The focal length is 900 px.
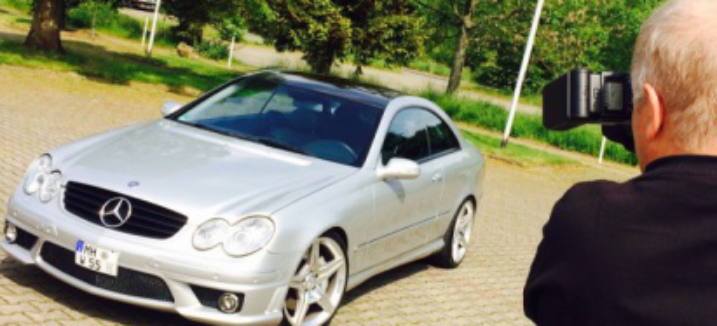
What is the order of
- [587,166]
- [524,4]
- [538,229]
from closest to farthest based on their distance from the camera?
[538,229]
[587,166]
[524,4]

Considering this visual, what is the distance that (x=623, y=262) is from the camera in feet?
5.11

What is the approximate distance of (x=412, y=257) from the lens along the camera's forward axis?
24.8ft

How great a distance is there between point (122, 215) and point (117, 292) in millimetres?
457

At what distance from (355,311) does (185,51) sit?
96.4ft

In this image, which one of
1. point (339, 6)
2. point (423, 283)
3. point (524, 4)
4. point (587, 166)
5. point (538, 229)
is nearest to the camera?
point (423, 283)

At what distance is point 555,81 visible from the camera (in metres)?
2.06

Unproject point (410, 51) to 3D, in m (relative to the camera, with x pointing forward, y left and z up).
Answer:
(28.06, -1.65, 3.51)

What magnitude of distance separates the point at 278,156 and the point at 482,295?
252 cm

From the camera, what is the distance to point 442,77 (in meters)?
59.2

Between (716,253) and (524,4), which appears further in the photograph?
(524,4)

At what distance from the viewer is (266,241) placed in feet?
17.9

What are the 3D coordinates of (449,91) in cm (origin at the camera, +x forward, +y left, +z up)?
(3143, -320, 252)

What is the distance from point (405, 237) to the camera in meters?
7.28

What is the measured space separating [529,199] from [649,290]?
14185 mm

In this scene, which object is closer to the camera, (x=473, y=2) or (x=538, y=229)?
(x=538, y=229)

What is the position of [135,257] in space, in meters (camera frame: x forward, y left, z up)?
(5.36, 1.31, -0.55)

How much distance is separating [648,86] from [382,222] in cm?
511

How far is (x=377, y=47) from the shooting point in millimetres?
27670

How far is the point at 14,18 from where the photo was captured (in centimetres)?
3635

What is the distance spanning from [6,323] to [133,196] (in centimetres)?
100

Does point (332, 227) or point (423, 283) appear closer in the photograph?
point (332, 227)

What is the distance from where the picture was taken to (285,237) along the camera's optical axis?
5.53 meters
